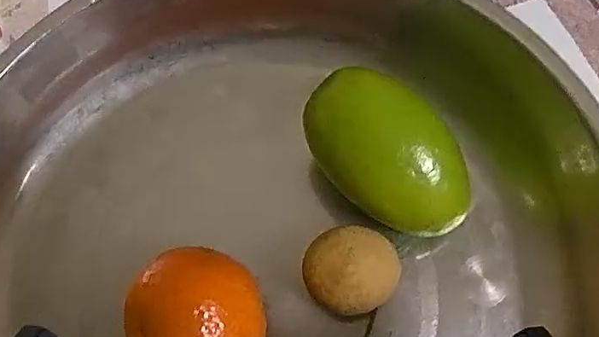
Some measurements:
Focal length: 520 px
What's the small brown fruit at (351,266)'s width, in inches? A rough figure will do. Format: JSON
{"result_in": 1}
